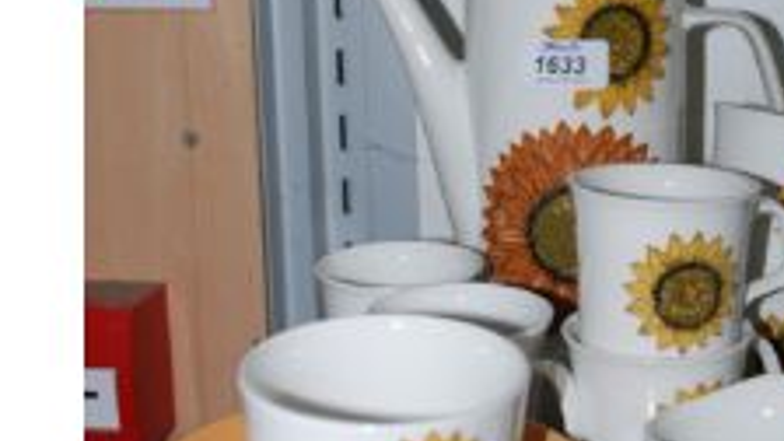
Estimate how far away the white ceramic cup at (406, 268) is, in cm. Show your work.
Edges: (319, 290), (480, 254)
Real span ≈ 8.4 cm
Span in pixels = √((480 − 319)² + (290 − 254)²) = 165 px
Focal length ≈ 1570 px
Distance from the camera = focal length × real span ÷ span in pixels = 1570 × 8.4 ÷ 165 = 79.9 cm
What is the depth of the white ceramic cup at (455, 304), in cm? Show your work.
Edges: (376, 299), (546, 347)
Real span ≈ 8.0 cm
Span in pixels = √((546 − 376)² + (347 − 299)²) = 177 px
Distance from the camera = focal length × real span ÷ span in pixels = 1570 × 8.0 ÷ 177 = 71.0 cm
